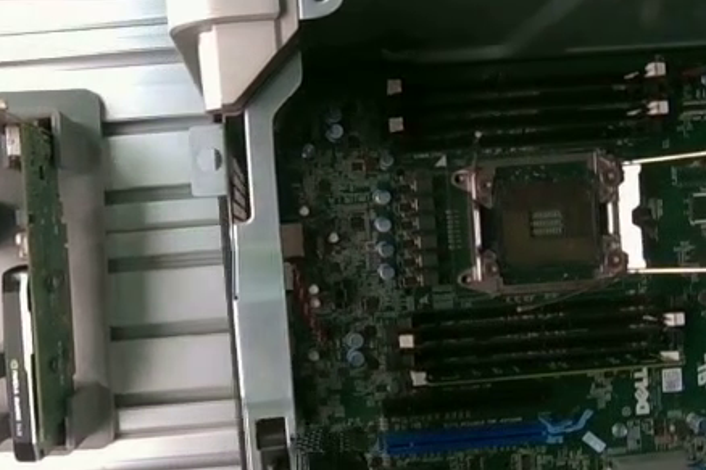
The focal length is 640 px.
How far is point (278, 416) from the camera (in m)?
0.20
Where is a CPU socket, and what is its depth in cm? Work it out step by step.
Position in the image: (542, 211)
Edges: (470, 227), (618, 219)
Span in the image = √((618 - 470)² + (227 - 219)²) = 148 px
True span ≈ 8.3 cm
Depth = focal length · true span / span in the image = 640 · 8.3 / 148 = 35.9 cm
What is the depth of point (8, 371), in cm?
29.0
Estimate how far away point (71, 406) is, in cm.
32.6
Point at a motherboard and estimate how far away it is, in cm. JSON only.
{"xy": [542, 263], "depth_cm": 35.2}
